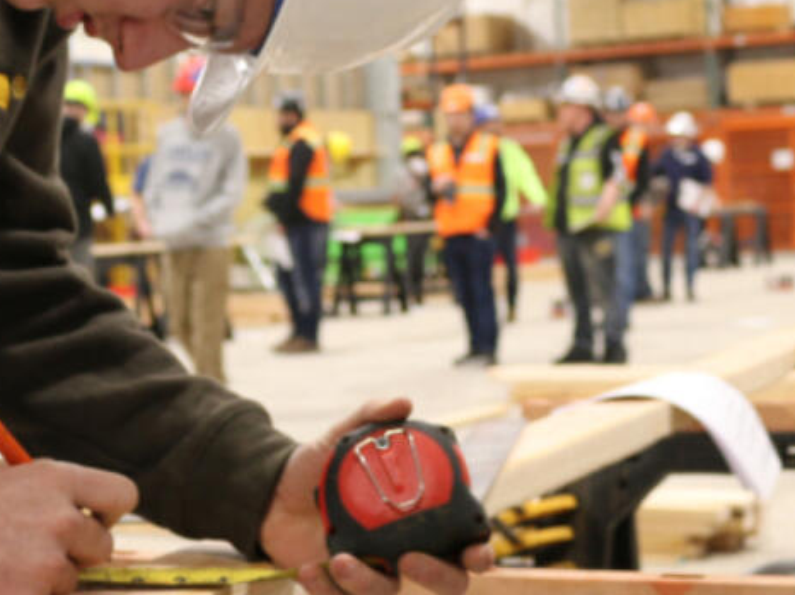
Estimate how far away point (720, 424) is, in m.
2.398
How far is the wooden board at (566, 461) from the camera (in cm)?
207.8
